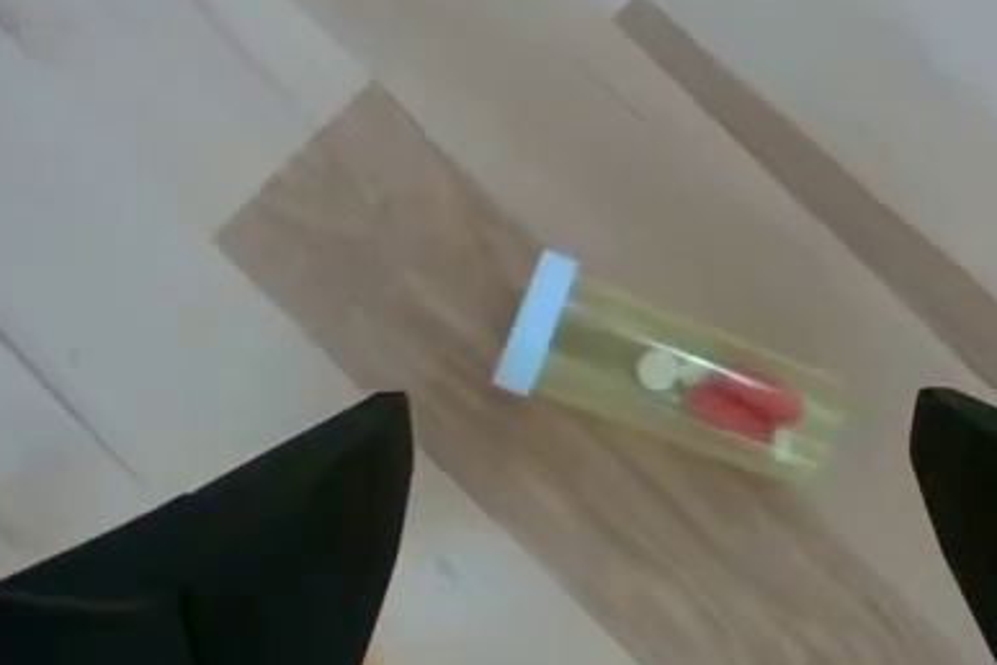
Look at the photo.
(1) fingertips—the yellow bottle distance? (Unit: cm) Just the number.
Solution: 6.1
